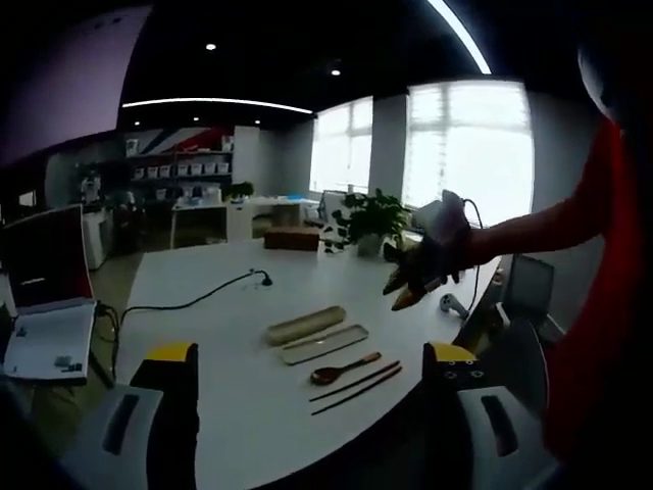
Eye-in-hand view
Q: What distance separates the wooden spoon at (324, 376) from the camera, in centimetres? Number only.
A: 39
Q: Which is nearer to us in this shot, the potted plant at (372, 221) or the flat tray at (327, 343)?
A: flat tray
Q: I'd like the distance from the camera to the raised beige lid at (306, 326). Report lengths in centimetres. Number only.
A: 54
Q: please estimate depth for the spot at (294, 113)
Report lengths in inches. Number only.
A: 204
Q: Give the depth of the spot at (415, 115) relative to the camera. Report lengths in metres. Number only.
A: 2.51
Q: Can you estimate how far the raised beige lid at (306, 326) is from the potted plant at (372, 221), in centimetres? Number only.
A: 77
